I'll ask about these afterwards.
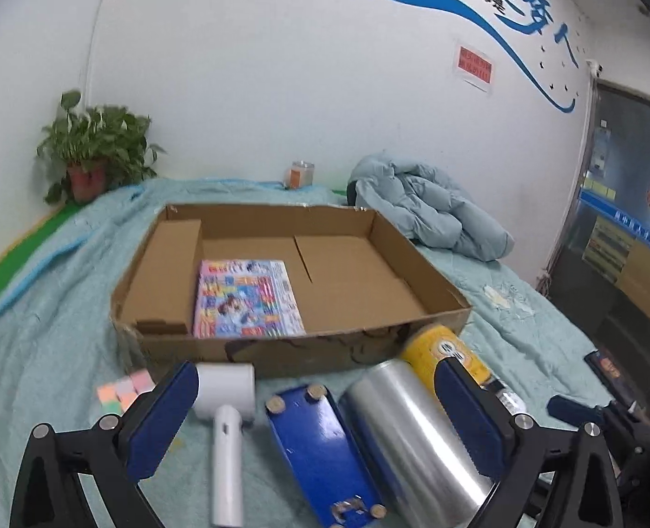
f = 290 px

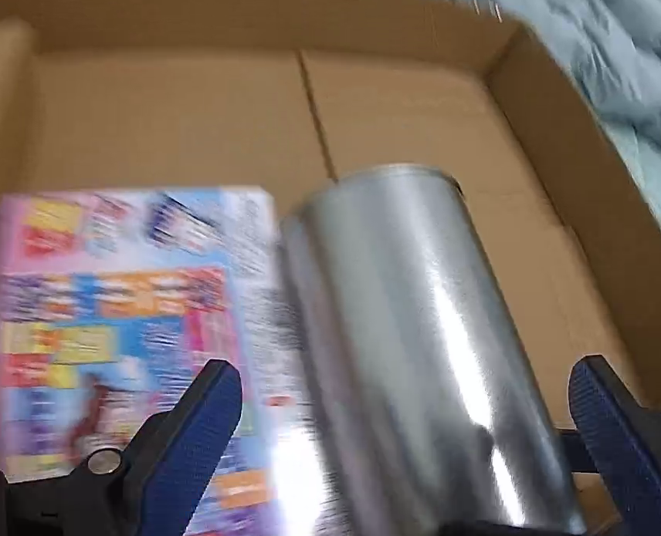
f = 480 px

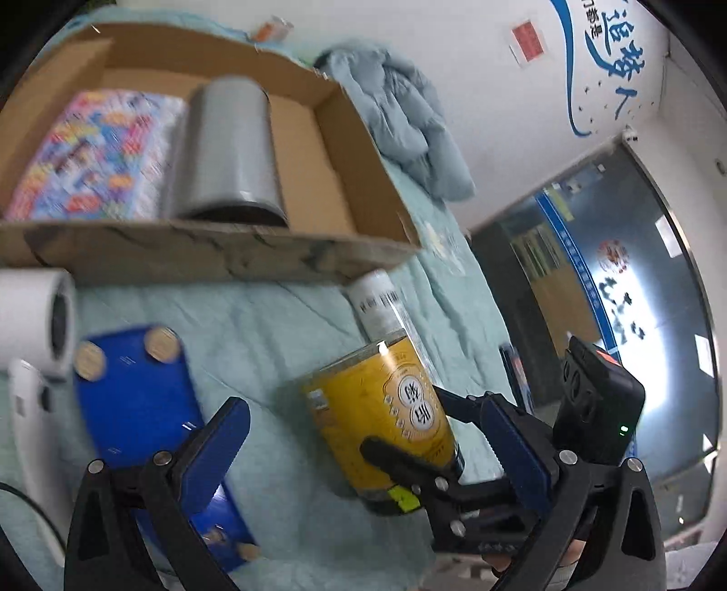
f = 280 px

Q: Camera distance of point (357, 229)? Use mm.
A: In camera coordinates, point (357, 229) has a depth of 335 millimeters.
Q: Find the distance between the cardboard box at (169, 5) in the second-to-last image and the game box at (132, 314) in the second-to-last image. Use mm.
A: The 3D distance between the cardboard box at (169, 5) in the second-to-last image and the game box at (132, 314) in the second-to-last image comes to 212 millimeters.
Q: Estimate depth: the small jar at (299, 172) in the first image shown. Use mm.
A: The small jar at (299, 172) in the first image shown lies at roughly 1002 millimeters from the camera.
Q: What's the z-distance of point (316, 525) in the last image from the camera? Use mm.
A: Seen from the camera, point (316, 525) in the last image lies at a depth of 163 millimeters.
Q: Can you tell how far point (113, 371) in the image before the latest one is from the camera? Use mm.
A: The depth at point (113, 371) in the image before the latest one is 163 millimeters.
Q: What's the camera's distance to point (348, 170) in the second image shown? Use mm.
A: The depth of point (348, 170) in the second image shown is 290 millimeters.
